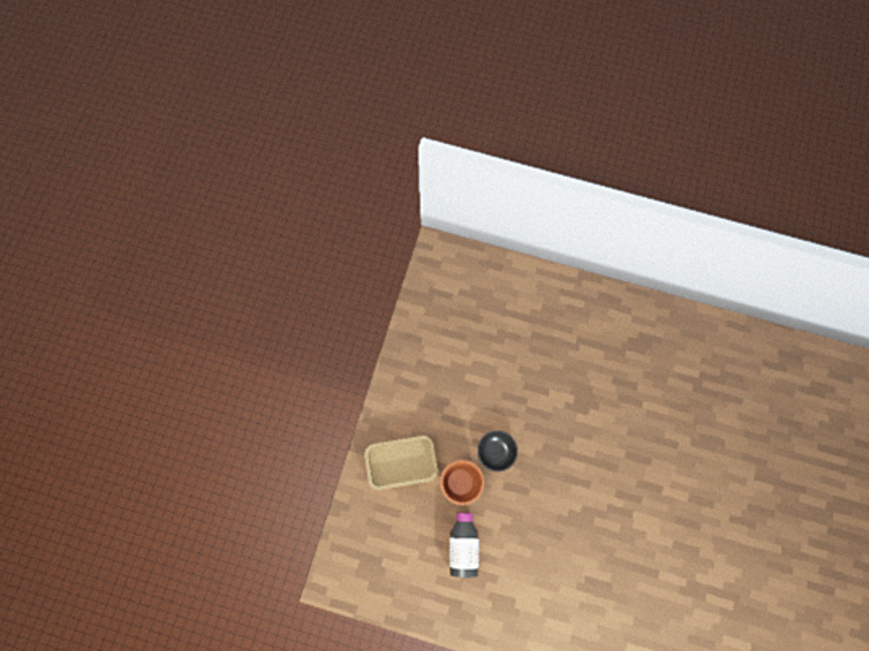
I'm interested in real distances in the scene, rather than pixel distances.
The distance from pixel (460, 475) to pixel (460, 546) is 0.130 meters.
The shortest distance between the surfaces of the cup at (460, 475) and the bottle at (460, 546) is 0.016 meters.
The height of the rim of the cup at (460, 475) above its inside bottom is 0.053 meters.
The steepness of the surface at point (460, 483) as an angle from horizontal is 1 degree.
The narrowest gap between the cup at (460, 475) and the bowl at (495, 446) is 0.015 meters.
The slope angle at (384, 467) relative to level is 0 degrees.
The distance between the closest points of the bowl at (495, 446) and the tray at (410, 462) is 0.077 meters.
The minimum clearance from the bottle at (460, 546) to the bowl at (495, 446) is 0.083 meters.
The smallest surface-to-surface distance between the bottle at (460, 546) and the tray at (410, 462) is 0.072 meters.
